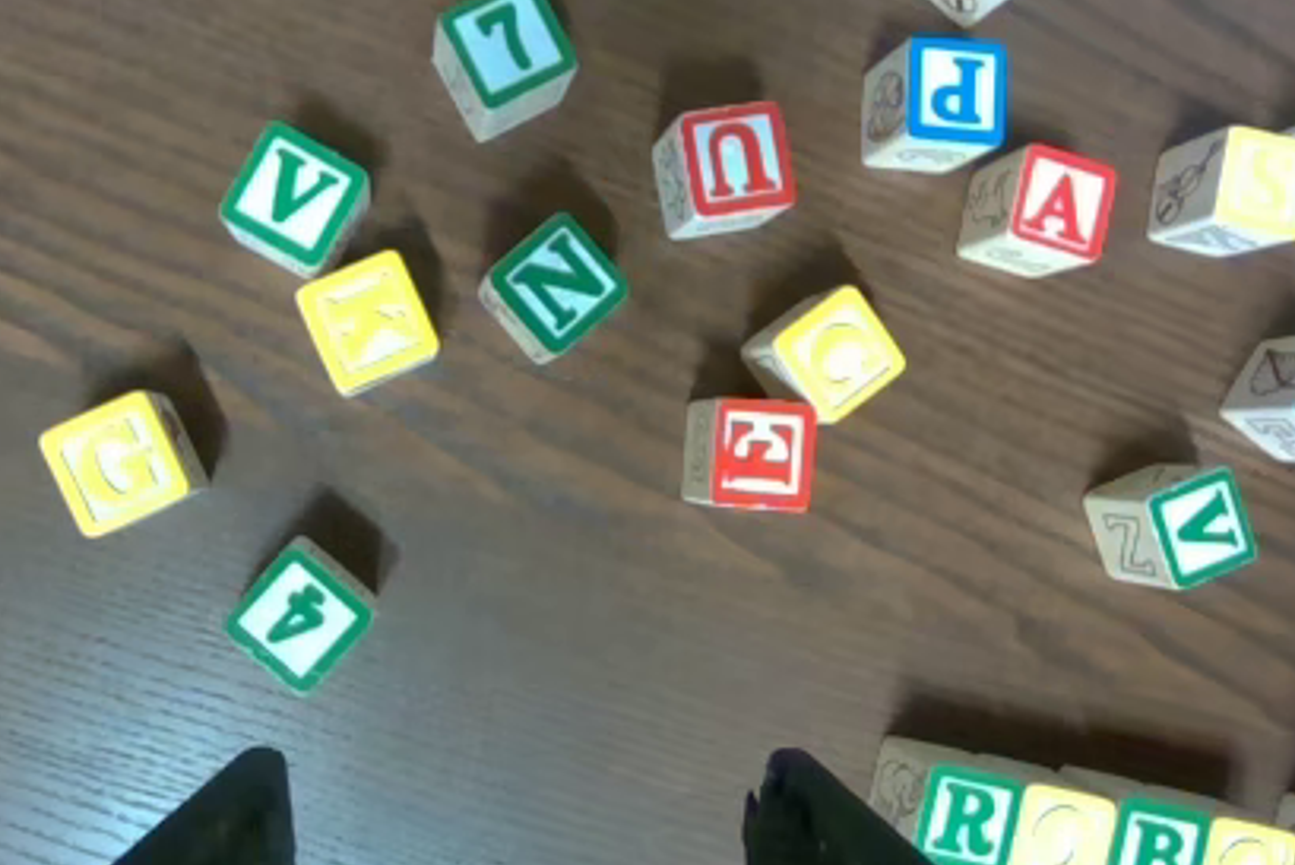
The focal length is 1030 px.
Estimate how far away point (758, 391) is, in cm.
31.9
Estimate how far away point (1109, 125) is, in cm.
33.3
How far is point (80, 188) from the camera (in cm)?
29.6
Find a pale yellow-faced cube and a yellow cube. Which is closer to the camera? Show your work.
Pale yellow-faced cube: at (1236, 179), depth ≈ 30.6 cm
Yellow cube: at (362, 302), depth ≈ 27.5 cm
Comparison: 27.5 < 30.6
Closer: yellow cube
